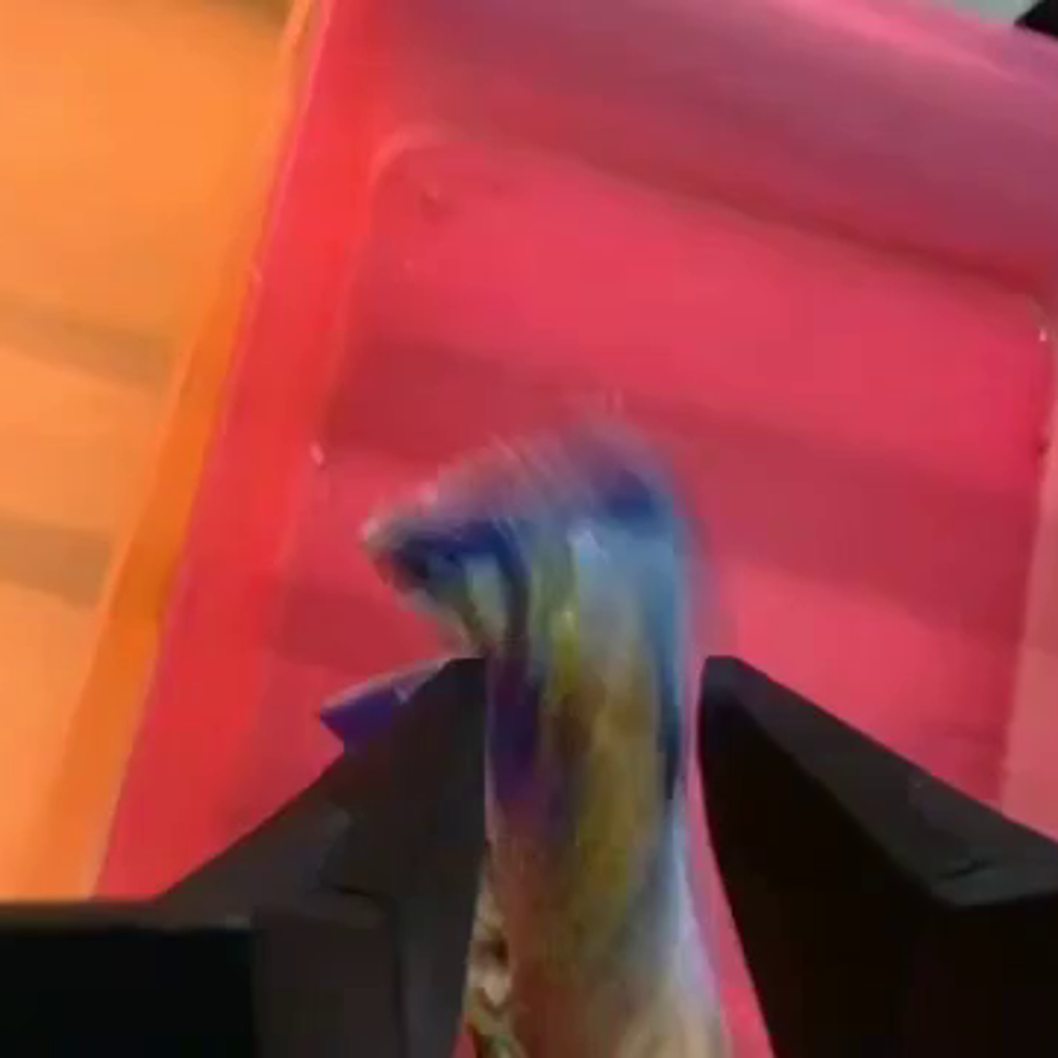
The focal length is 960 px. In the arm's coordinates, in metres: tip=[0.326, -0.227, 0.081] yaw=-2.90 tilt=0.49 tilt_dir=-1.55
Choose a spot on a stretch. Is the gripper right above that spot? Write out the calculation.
Stretch: pixel (574, 789)
Spot straight below the gripper: (588, 691)
Gap right in the image ≈ -0.002 m
Gap up in the image ≈ -0.011 m
Image right, in the arm's axes = (cos(yaw), sin(yaw)) = (cos(-2.90), sin(-2.90)) = (-0.971, -0.239)
Image up, in the arm's axes = (-sin(yaw), cos(yaw)) = (0.239, -0.971)
Move = gap right * image right + gap up * image up = -0.002 * (-0.971, -0.239) + (-0.011) * (0.239, -0.971) = (-0.001, 0.011) m
Target = tip + move = (0.326, -0.227) + (-0.001, 0.011) = (0.325, -0.216) m
Distance to move = sqrt((-0.001)^2 + 0.011^2) = 0.011 m
Lined up (within 0.02 m)? 0.011 < 0.02, so yes
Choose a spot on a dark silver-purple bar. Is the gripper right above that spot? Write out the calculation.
Dark silver-purple bar: pixel (568, 603)
Spot straight below the gripper: (588, 691)
Gap right in the image ≈ -0.001 m
Gap up in the image ≈ 0.011 m
Image right, in the arm's axes = (cos(yaw), sin(yaw)) = (cos(-2.90), sin(-2.90)) = (-0.971, -0.239)
Image up, in the arm's axes = (-sin(yaw), cos(yaw)) = (0.239, -0.971)
Move = gap right * image right + gap up * image up = -0.001 * (-0.971, -0.239) + 0.011 * (0.239, -0.971) = (0.004, -0.010) m
Target = tip + move = (0.326, -0.227) + (0.004, -0.010) = (0.330, -0.237) m
Distance to move = sqrt(0.004^2 + (-0.010)^2) = 0.011 m
Lined up (within 0.02 m)? 0.011 < 0.02, so yes
